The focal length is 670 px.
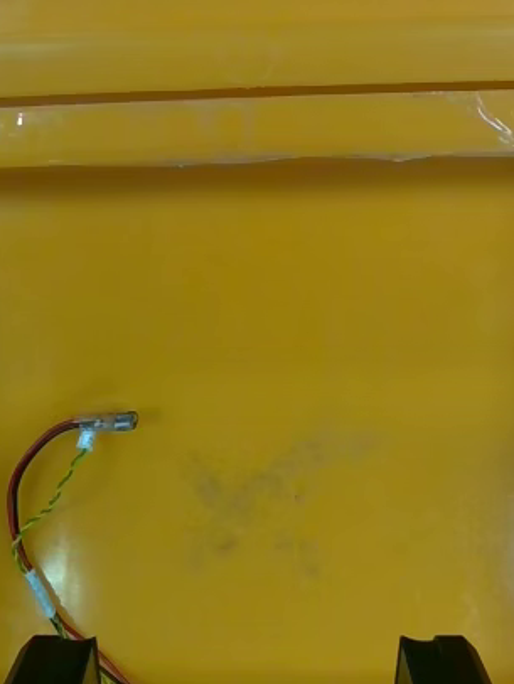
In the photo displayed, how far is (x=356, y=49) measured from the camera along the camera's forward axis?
0.16 meters

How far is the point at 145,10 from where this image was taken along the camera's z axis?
218 millimetres

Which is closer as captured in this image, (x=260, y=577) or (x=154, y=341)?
(x=154, y=341)

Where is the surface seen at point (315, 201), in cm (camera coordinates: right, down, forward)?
(2.1, -5.0, 23.7)

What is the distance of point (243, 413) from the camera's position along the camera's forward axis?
0.863ft

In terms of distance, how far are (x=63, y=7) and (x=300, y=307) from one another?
0.13 metres

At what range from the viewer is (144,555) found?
284 millimetres

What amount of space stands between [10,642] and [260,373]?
173 millimetres

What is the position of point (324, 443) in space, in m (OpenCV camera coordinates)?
(0.027, 0.041, 0.266)

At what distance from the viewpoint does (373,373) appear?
25.7 cm

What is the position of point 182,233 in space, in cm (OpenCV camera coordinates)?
(-2.7, -3.9, 24.1)

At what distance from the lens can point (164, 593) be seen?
0.29m

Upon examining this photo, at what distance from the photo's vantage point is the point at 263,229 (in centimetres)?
24.1

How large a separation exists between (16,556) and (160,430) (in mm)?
87

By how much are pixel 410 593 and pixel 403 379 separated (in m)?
0.10

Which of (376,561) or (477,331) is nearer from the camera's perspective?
(477,331)

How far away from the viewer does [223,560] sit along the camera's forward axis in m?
0.28

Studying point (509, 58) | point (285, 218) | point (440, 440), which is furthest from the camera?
point (440, 440)

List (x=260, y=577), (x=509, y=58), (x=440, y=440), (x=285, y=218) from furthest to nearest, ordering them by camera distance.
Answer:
(x=260, y=577), (x=440, y=440), (x=285, y=218), (x=509, y=58)

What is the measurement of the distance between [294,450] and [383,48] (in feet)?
0.52

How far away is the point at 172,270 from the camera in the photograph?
0.25m

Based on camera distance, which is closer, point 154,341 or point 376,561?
point 154,341

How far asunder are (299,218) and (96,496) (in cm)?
14.0
